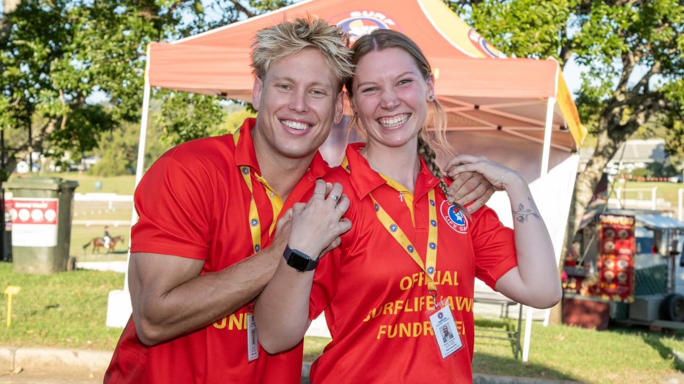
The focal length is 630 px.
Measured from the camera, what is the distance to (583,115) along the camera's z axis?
1196cm

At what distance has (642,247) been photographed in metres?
13.0

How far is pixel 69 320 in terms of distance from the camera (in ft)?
22.3

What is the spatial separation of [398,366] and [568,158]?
25.9 ft

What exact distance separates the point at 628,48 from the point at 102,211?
27.5 meters

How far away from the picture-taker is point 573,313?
1148cm

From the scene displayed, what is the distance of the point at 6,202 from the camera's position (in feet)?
45.9

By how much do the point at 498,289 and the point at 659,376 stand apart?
4.82 metres

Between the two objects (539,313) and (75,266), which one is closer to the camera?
(539,313)

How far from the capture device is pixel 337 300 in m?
1.97

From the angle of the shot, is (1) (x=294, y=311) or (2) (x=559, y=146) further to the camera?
(2) (x=559, y=146)

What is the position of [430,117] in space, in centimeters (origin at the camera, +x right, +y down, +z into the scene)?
(36, -30, 254)

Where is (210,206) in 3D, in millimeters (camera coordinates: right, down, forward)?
(-416, 46, 1972)

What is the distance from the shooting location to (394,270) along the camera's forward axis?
1948 mm

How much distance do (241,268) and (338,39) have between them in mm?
826

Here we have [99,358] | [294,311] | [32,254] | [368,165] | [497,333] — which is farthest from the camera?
[32,254]

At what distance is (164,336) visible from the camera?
74.3 inches

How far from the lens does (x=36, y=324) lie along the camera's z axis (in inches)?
257

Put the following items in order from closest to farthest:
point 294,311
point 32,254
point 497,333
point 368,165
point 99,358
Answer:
point 294,311
point 368,165
point 99,358
point 497,333
point 32,254

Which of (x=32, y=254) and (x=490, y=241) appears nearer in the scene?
(x=490, y=241)

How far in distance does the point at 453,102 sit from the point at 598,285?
6080 mm

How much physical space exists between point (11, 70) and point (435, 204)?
11.0 metres

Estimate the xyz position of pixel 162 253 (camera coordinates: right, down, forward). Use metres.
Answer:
(-0.53, 0.18, 1.84)
